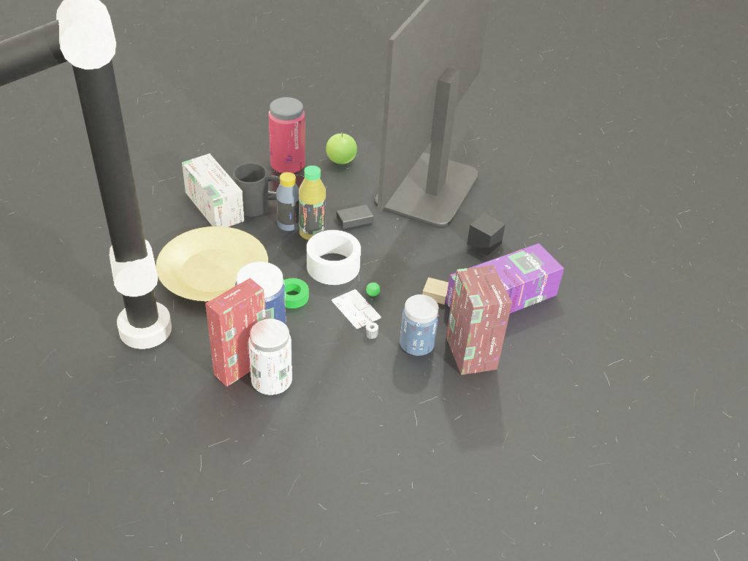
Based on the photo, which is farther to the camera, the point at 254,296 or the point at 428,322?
the point at 428,322

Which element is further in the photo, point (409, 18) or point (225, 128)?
point (225, 128)

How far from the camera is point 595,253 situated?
5.706ft

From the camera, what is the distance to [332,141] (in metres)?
1.877

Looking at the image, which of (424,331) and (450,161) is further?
(450,161)

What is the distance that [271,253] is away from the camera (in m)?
1.691

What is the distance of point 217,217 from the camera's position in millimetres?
1708

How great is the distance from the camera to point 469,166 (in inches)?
75.30

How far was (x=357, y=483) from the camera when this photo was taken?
132.4 cm

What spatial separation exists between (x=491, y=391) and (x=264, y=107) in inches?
37.75

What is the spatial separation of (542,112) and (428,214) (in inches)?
20.20

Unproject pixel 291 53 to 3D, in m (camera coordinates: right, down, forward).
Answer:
(-0.215, -0.588, 2.251)

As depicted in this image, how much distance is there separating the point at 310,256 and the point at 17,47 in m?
0.657

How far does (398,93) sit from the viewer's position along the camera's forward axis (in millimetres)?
1453

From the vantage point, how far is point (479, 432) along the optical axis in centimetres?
140.5

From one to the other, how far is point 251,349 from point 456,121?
0.926 meters

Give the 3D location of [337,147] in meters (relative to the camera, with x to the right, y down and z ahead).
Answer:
(-0.078, -0.287, 1.869)

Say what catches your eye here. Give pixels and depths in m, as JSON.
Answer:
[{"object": "plate", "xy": [207, 261], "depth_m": 1.659}, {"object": "block", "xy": [355, 216], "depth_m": 1.754}]
